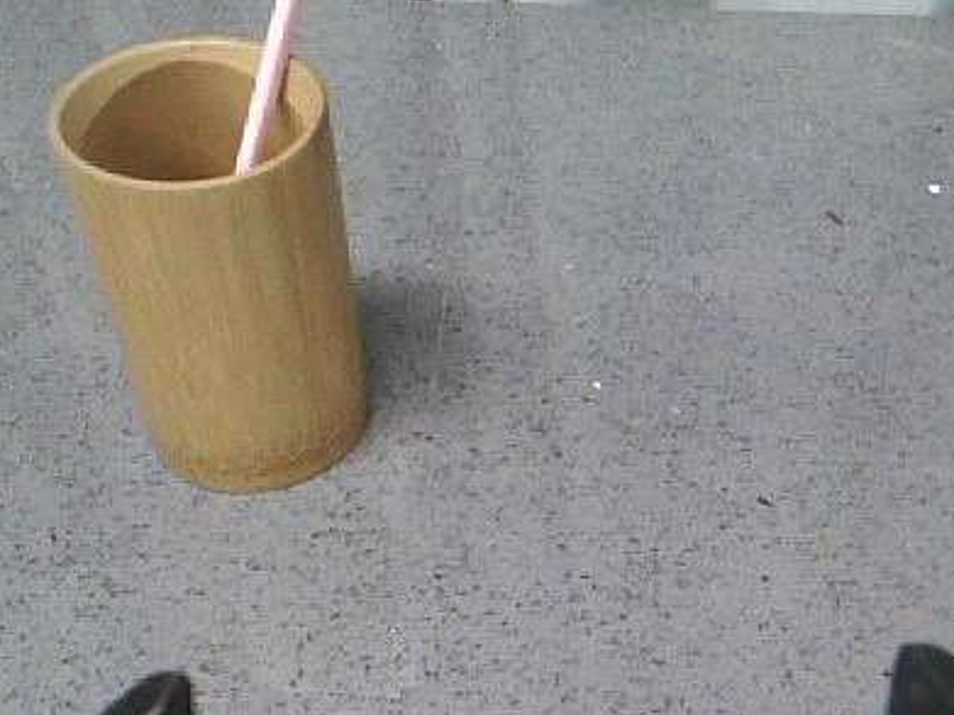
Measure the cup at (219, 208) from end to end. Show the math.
True size ≈ 14.6 cm
Edges: (165, 42), (307, 476)
Size in the image = sqrt((307 - 165)^2 + (476 - 42)^2) = 457 px
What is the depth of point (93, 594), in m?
0.39
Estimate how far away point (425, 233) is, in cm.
52.2
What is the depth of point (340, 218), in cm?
36.9
